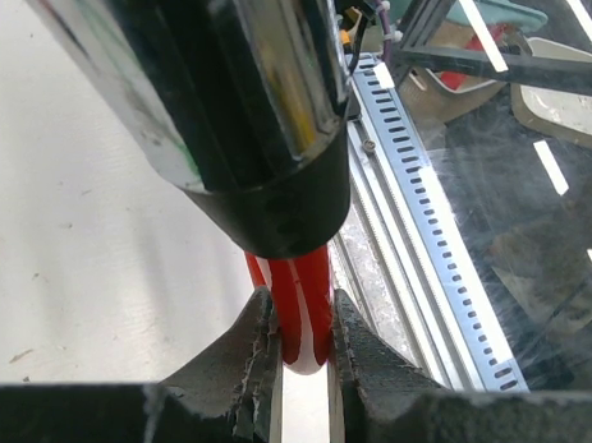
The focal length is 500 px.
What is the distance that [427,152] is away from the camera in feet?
1.560

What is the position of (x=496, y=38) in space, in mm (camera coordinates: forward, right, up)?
(555, 223, 203)

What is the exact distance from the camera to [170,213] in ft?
1.310

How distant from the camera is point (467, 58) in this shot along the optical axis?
533mm

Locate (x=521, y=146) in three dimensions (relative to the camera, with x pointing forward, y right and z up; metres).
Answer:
(0.503, 0.228, 0.076)

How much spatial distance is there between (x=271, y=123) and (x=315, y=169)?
11mm

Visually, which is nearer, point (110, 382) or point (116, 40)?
point (116, 40)

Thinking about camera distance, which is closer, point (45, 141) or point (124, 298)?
point (124, 298)

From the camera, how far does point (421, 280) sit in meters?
0.424

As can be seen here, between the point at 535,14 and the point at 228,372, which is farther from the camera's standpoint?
the point at 535,14

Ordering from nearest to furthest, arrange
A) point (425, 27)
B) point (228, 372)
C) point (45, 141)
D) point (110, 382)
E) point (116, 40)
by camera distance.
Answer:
point (116, 40) → point (228, 372) → point (110, 382) → point (45, 141) → point (425, 27)

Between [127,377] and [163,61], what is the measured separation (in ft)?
1.106

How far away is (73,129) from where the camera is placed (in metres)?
0.410

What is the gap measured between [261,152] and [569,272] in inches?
18.75

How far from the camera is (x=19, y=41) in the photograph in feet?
1.411

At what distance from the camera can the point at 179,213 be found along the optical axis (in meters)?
0.401

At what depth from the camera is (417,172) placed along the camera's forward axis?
0.464m

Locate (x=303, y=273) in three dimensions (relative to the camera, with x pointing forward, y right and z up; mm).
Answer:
(88, 1, -9)

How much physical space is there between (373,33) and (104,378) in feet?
1.338

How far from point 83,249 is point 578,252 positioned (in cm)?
43.8

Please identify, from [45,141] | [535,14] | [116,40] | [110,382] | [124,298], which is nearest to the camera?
[116,40]

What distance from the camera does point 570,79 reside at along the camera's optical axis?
0.556 meters

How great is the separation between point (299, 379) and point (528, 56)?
0.437 metres
